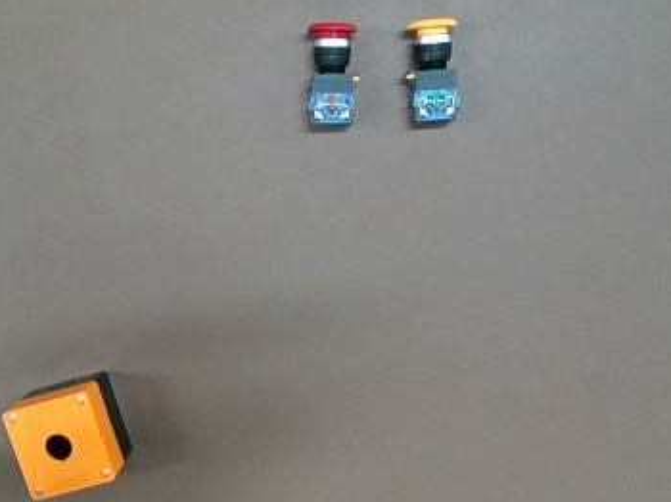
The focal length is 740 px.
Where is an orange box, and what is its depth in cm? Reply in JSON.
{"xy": [66, 430], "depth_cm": 58.7}
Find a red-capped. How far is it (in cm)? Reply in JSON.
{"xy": [334, 27], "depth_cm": 56.5}
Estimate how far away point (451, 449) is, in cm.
65.2
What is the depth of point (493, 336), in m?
0.63
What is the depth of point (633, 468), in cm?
65.4
